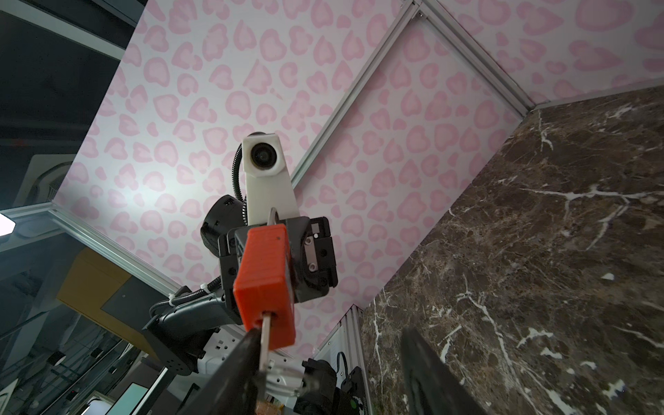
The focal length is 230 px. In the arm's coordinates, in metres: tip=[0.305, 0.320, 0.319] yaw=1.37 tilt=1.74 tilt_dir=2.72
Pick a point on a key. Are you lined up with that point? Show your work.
Key: at (265, 334)
Going straight down, the gripper lands at: (327, 341)
Offset right in the picture: about -0.013 m
Offset up in the picture: about -0.001 m
Picture right, in the arm's axes = (cos(yaw), sin(yaw)) = (cos(1.37), sin(1.37)) = (0.199, 0.980)
Picture up, in the arm's axes = (-sin(yaw), cos(yaw)) = (-0.980, 0.199)
Move = offset right * picture right + offset up * picture up = -0.013 * (0.199, 0.980) + (-0.001) * (-0.980, 0.199) = (-0.002, -0.013) m
Target = tip + move = (0.305, 0.320) + (-0.002, -0.013) = (0.303, 0.307) m
Length of the move = sqrt((-0.002)^2 + (-0.013)^2) = 0.013 m
Lined up (within 0.02 m)? 0.013 < 0.02, so yes
